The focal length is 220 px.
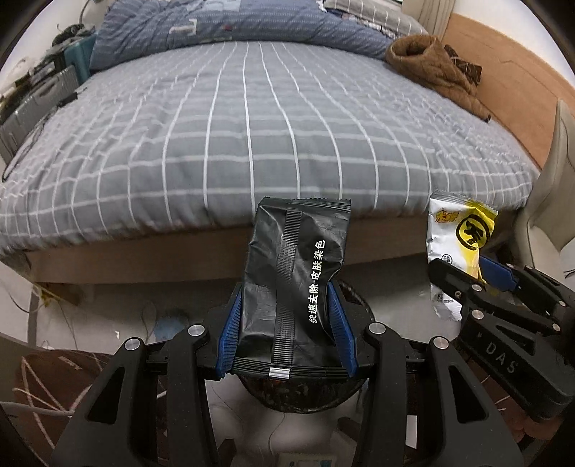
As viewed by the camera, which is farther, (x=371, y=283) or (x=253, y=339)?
(x=371, y=283)

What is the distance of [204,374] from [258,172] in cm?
19.8

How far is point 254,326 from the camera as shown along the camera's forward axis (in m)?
0.103

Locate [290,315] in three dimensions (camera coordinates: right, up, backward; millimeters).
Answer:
(3, -40, -108)

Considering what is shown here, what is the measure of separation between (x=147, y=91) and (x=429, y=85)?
36.22 inches

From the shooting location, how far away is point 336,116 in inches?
10.84

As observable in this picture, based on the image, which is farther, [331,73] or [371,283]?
[371,283]

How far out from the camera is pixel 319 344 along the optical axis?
0.101 meters

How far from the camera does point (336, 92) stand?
0.346 m

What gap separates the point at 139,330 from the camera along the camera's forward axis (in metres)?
0.554

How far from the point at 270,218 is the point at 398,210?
0.698 ft

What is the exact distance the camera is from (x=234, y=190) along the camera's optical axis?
220 mm

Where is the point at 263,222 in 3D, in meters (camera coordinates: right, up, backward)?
(-0.014, 0.008, -0.136)

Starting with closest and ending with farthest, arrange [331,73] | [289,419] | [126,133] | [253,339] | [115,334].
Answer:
1. [253,339]
2. [126,133]
3. [331,73]
4. [289,419]
5. [115,334]

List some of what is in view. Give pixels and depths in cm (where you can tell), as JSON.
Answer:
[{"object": "blue quilt", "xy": [223, 28]}, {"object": "brown garment", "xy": [438, 68]}, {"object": "black liner", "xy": [298, 395], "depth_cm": 33.6}, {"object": "black wrapper", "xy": [298, 272], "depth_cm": 12.0}, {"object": "white chair", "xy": [560, 187]}, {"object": "grey checked sheet", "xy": [251, 136], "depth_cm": 23.3}]

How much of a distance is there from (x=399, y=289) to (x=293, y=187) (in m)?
0.673

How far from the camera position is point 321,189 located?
0.237 meters

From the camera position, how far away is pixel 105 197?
196 mm
